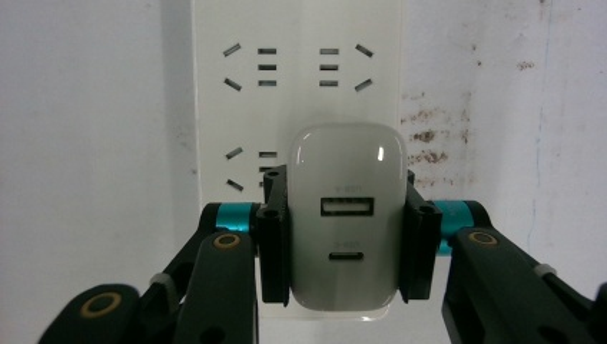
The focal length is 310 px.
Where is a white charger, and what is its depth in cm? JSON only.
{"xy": [347, 166], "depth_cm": 8.2}
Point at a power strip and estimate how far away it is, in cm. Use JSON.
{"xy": [298, 59], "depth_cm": 12.7}
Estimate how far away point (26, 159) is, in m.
0.161
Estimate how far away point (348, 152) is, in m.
0.081
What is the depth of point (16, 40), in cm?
15.2
